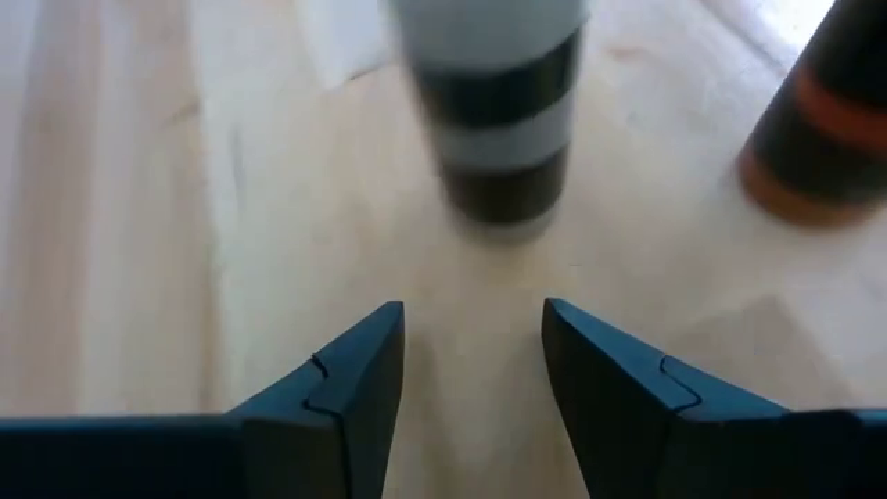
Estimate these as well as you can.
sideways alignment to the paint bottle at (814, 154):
0.070 metres to the right.
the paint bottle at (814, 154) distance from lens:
0.096 metres.
